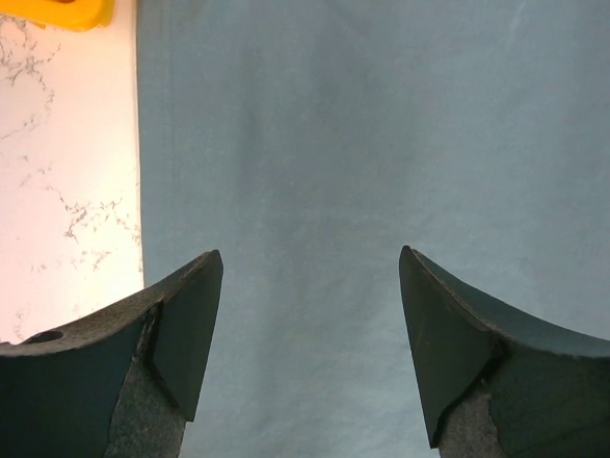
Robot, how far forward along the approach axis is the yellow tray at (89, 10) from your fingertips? Approx. 139 millimeters.
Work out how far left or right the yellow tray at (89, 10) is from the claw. 118 millimeters to the left.
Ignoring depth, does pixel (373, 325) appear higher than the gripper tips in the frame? No.
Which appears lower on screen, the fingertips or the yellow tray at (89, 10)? The fingertips.
